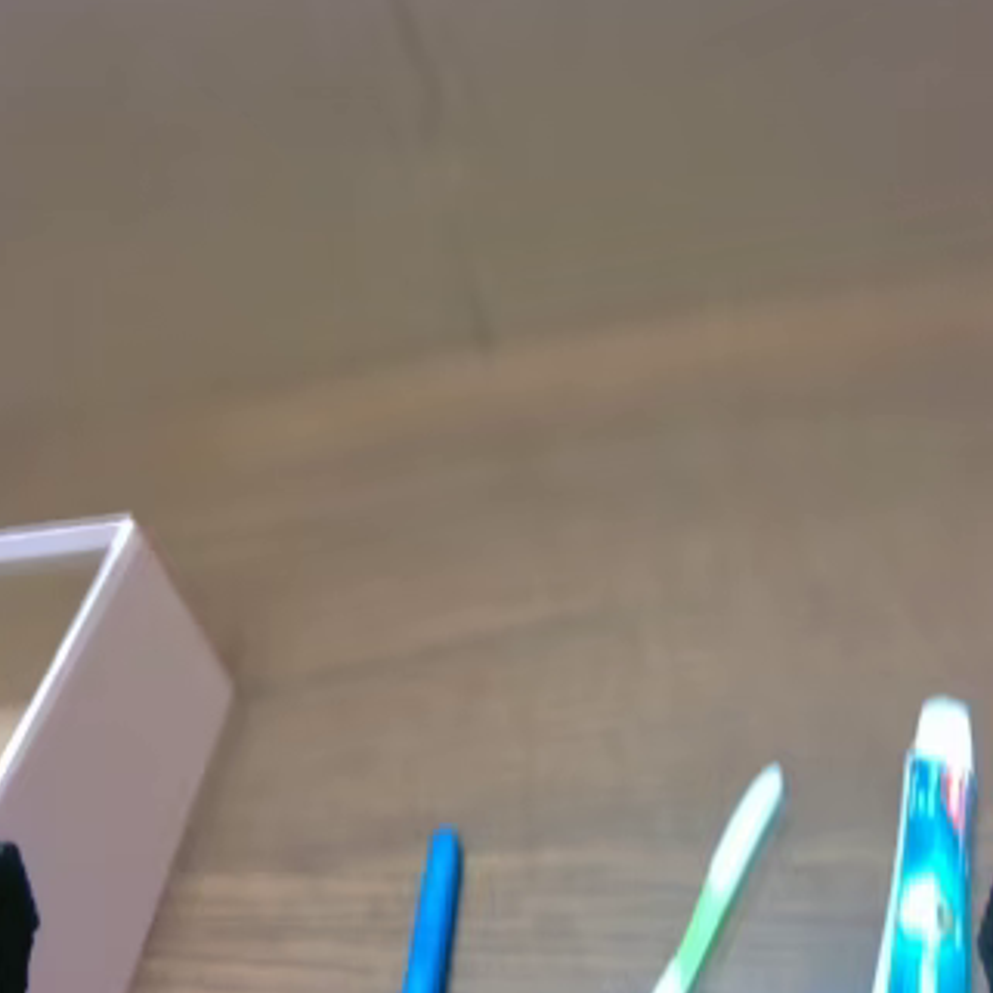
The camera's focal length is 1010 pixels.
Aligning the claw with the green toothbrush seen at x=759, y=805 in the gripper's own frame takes 9 centimetres right and 16 centimetres down.
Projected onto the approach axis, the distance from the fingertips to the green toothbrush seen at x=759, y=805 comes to 20 centimetres.
